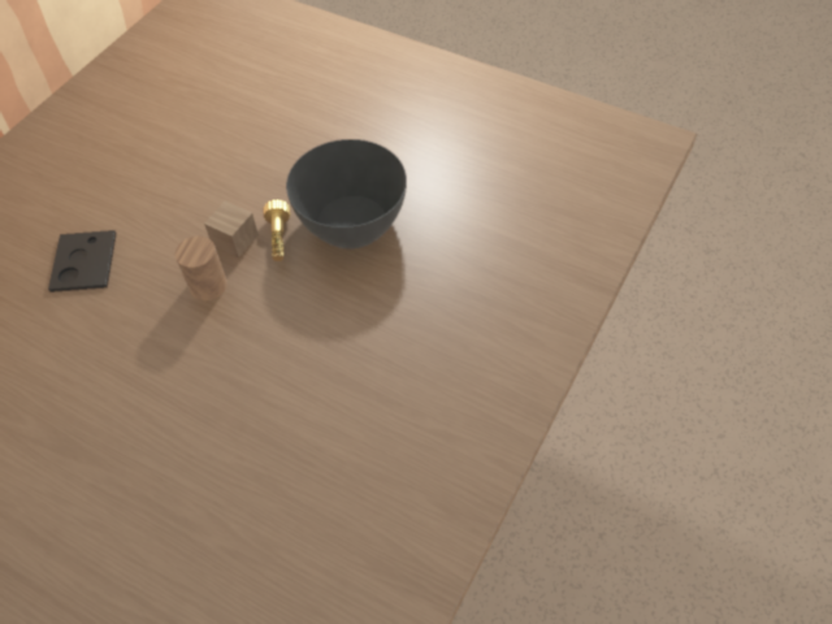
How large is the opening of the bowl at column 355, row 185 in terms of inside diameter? 16 centimetres.
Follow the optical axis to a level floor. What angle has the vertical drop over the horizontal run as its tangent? 55 deg.
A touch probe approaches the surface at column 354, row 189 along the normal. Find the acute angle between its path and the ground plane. 34 deg.
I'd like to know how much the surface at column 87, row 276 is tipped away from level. 0 deg.
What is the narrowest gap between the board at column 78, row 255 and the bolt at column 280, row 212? 22 centimetres.
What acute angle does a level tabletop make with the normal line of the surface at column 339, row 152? 12 deg.
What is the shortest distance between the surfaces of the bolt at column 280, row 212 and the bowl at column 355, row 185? 2 centimetres.
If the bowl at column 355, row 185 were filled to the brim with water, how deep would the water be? 8 centimetres.
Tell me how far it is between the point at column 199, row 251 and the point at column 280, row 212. 15 centimetres.
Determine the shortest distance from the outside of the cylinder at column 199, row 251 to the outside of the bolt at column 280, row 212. 7 centimetres.
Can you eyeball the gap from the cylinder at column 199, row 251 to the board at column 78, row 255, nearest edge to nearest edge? 11 centimetres.
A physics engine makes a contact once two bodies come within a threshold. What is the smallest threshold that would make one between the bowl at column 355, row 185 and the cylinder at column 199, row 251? 12 centimetres.
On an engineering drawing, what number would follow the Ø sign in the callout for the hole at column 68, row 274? 3 centimetres.
